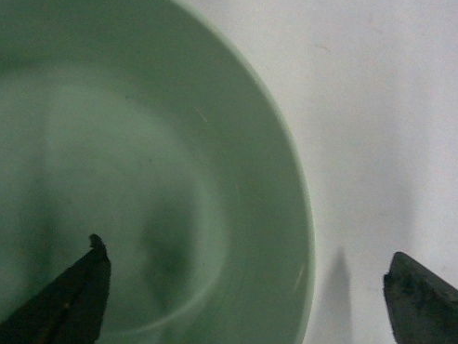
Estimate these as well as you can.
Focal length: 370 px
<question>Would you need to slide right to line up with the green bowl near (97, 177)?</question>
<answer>no</answer>
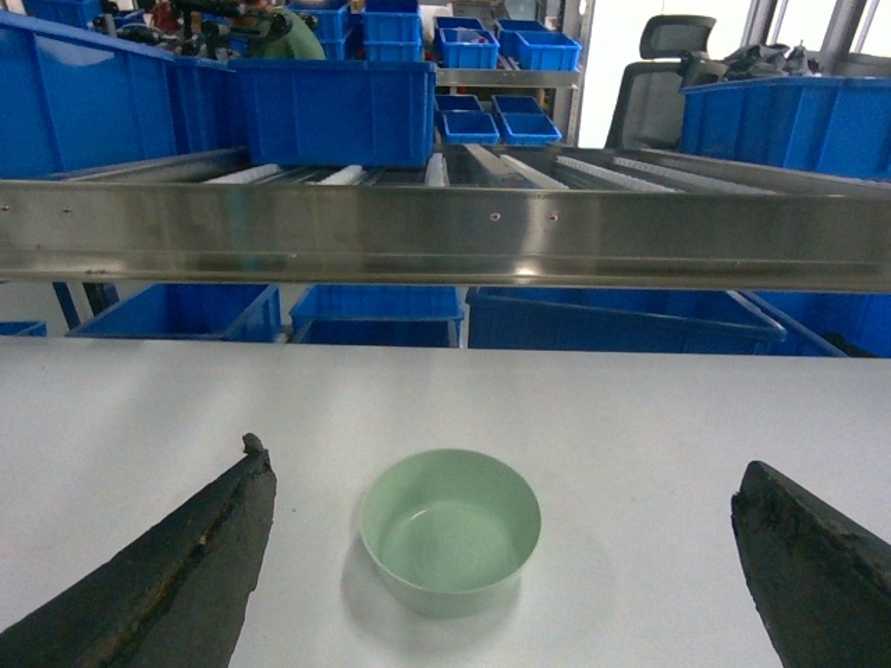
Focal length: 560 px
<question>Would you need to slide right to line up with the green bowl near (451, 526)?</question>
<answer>no</answer>
